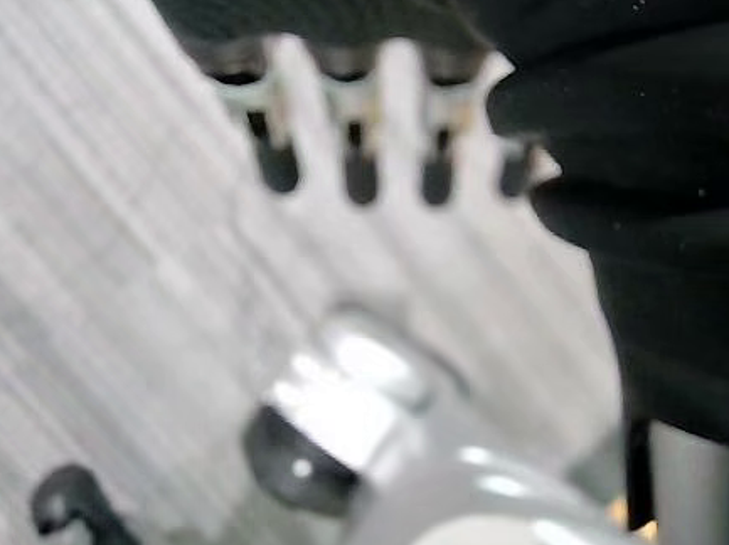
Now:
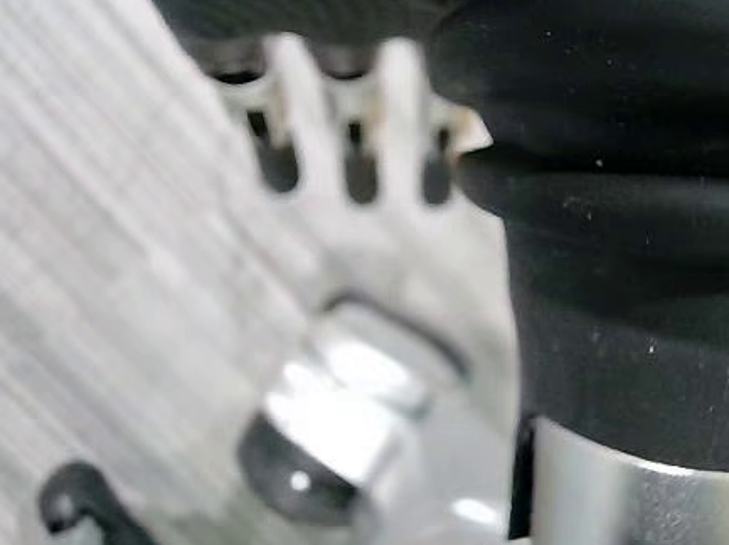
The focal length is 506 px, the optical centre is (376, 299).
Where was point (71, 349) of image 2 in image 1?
[76, 351]
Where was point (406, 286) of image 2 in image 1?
[405, 304]
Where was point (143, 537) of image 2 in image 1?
[132, 544]
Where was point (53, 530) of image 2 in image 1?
[42, 531]
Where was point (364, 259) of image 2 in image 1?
[365, 276]
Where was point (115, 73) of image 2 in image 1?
[138, 92]
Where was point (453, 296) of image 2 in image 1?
[451, 316]
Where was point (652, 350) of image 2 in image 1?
on the gripper
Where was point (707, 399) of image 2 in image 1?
on the gripper
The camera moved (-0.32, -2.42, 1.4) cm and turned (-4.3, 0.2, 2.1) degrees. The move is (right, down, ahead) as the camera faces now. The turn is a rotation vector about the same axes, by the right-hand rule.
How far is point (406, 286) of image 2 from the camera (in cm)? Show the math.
Same point in image 1: (405, 304)
Lens distortion: small
Without the rotation = (405, 304) rotated by (4.3, -0.2, -2.1) degrees = (403, 265)
Shift in y = 265 - 286 = -21 px
Pixels from centre = 265 - 299 = -34 px
Depth = (focal length · move down - pixels from centre · move ahead) / shift = (506 · (-2.42) - (-34) · 1.4) / (-21) = (-1224.52 - (-47.6)) / (-21) = -1176.92 / (-21) = 56.0 cm
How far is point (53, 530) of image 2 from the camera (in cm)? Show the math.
Same point in image 1: (42, 531)
Lens distortion: small
Without the rotation = (42, 531) rotated by (4.3, -0.2, -2.1) degrees = (58, 499)
Shift in y = 499 - 530 = -31 px
Pixels from centre = 499 - 299 = 200 px
Depth = (focal length · move down - pixels from centre · move ahead) / shift = (506 · (-2.42) - 200 · 1.4) / (-31) = (-1224.52 - 280) / (-31) = -1504.52 / (-31) = 48.5 cm
